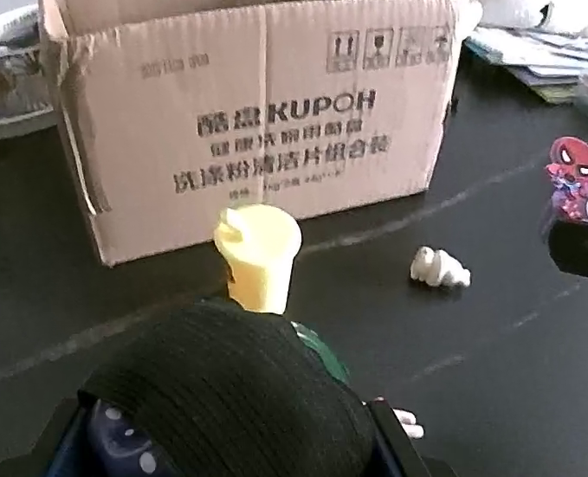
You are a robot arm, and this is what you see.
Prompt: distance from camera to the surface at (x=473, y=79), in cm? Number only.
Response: 52.6

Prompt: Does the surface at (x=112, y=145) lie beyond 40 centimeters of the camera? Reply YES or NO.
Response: NO

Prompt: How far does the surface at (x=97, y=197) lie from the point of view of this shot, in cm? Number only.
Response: 27.5

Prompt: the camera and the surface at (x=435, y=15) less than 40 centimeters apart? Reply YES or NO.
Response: YES

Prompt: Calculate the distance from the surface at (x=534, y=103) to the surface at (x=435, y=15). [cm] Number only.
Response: 28.6

